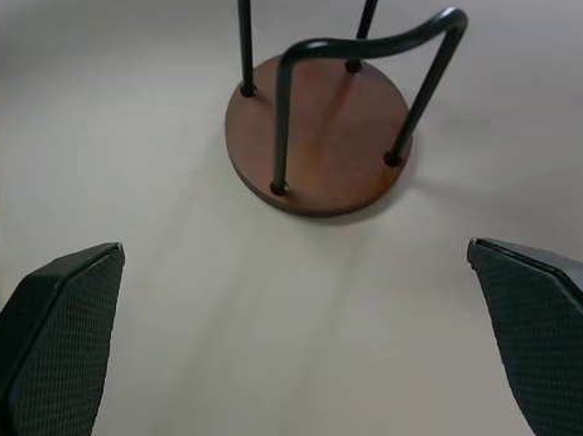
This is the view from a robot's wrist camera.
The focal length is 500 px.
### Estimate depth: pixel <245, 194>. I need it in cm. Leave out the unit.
26.2

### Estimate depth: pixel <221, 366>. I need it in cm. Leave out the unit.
23.1

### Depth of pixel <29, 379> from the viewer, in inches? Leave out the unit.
2.3

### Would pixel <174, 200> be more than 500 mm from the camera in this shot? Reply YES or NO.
NO.

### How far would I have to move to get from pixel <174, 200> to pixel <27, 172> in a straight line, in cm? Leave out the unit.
8.3

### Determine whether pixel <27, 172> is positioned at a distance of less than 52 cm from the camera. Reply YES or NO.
YES.

